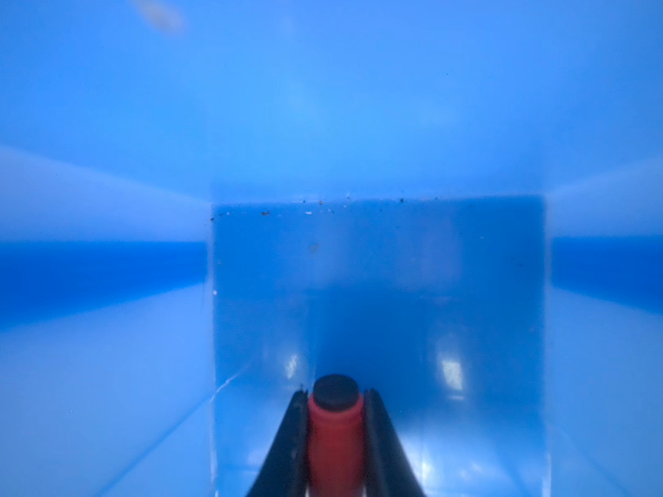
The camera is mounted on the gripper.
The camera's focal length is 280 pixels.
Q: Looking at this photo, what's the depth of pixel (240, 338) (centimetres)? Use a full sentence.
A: Relative to the camera, pixel (240, 338) sits at a depth of 11.4 cm.
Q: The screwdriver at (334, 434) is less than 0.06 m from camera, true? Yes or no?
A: no
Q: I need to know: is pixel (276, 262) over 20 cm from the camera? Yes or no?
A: no
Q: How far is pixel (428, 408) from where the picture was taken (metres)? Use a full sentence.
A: Pixel (428, 408) appears at a camera distance of 0.105 m.
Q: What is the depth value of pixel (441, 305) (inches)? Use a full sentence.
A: Relative to the camera, pixel (441, 305) sits at a depth of 3.9 in.
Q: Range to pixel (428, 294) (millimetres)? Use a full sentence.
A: Looking through the camera, pixel (428, 294) is about 101 mm away.
